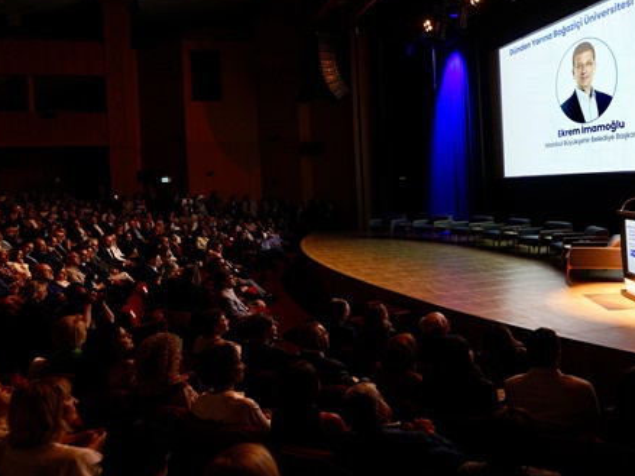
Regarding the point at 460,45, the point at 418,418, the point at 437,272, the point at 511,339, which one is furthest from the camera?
the point at 460,45

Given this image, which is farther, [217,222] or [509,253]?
[217,222]

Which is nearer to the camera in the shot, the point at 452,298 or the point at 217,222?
the point at 452,298

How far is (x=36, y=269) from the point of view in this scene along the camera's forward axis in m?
6.11

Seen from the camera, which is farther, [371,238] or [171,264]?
[371,238]

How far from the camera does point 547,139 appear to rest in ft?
30.4

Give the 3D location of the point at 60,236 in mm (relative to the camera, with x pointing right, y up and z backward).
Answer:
(-3321, 35, -8793)

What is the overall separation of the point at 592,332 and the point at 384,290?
253 centimetres

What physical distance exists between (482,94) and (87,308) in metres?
8.59

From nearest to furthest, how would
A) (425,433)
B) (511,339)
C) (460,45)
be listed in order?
(425,433) → (511,339) → (460,45)

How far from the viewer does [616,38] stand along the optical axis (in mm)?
7399

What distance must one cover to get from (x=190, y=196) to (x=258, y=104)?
9.66ft

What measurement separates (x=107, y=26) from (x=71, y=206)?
4.50 meters

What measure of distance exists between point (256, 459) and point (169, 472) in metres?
1.49

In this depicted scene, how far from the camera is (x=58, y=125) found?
51.1 feet

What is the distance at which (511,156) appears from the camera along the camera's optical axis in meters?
10.5

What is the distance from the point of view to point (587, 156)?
8302 millimetres

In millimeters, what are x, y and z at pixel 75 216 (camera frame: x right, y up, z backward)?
(-4183, 401, -11752)

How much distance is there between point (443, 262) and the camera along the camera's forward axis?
8192mm

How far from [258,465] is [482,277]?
19.3 feet

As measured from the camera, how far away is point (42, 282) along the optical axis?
591 centimetres

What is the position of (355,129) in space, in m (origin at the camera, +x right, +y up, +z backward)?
(0.90, 2.53, -14.60)

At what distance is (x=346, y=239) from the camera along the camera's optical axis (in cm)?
1259
